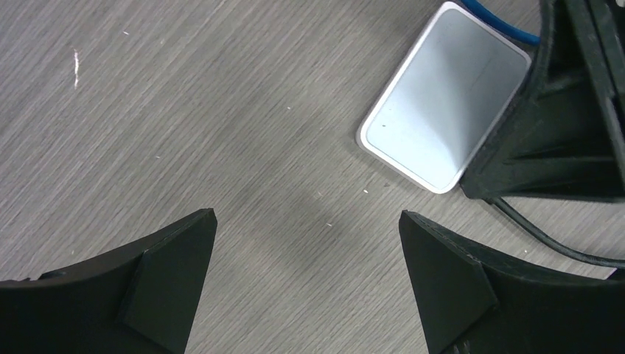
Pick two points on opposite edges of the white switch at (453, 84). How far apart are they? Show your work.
Physical size ≈ 10.5 cm
Opposite edges: (397, 171), (490, 28)
Size in pixels = √((490 - 397)² + (171 - 28)²) = 171 px
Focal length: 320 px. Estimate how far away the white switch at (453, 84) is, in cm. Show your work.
Distance from the camera = focal length · physical size / size in pixels = 320 · 10.5 / 171 = 19.6 cm
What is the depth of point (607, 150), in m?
0.142
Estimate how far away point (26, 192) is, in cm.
22.0
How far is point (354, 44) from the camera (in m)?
0.216
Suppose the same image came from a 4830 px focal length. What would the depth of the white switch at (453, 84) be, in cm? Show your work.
Distance from the camera = focal length · physical size / size in pixels = 4830 · 10.5 / 171 = 296.6 cm
